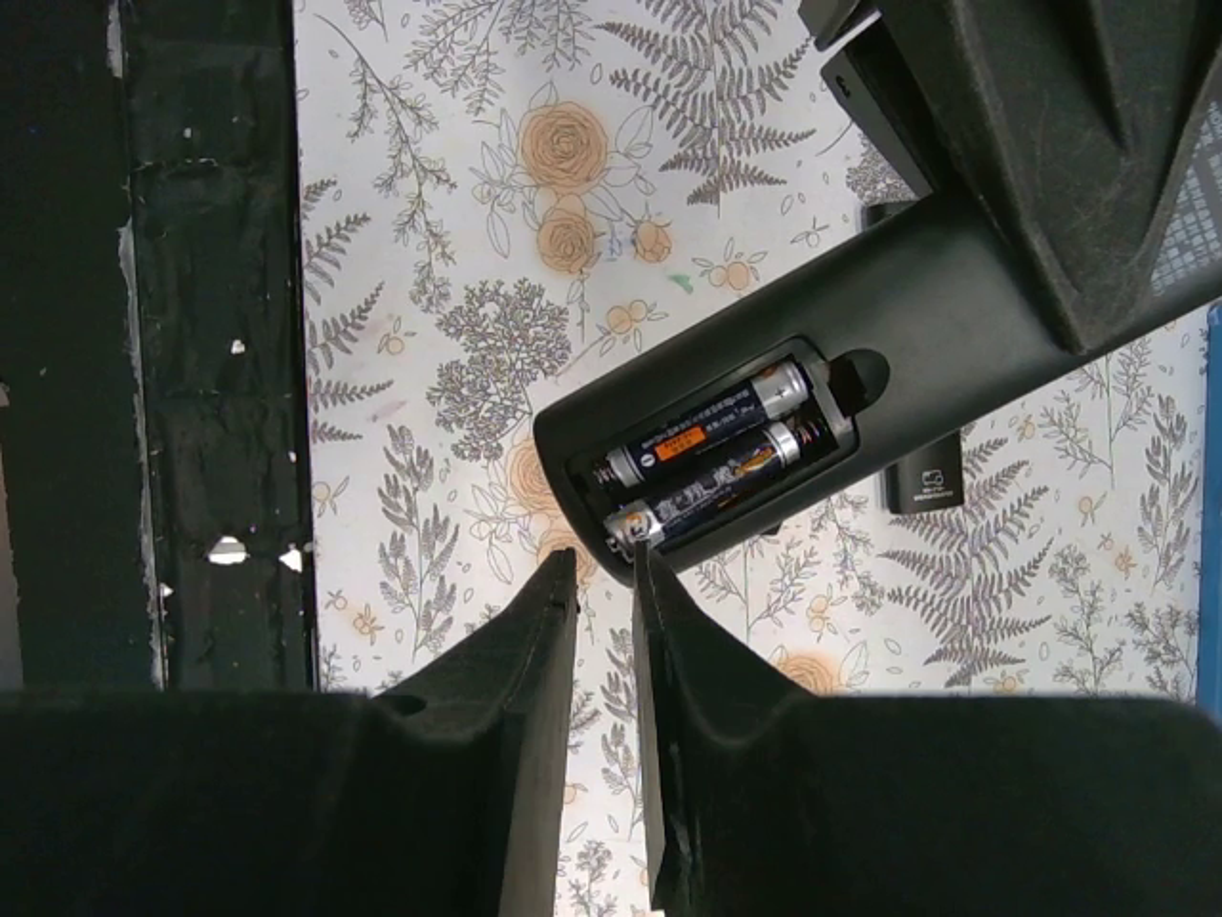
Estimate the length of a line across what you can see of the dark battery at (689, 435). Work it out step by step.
True span ~ 4.6 cm
Opposite edges: (599, 481), (805, 376)
Span in pixels = sqrt((805 - 599)**2 + (481 - 376)**2) = 231 px
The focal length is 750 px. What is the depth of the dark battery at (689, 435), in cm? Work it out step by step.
Distance from the camera = focal length * true span / span in pixels = 750 * 4.6 / 231 = 14.9 cm
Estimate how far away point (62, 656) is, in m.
0.324
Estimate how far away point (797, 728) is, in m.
0.034
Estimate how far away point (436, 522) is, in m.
0.345
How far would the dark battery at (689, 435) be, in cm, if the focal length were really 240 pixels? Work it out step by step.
Distance from the camera = focal length * true span / span in pixels = 240 * 4.6 / 231 = 4.8 cm
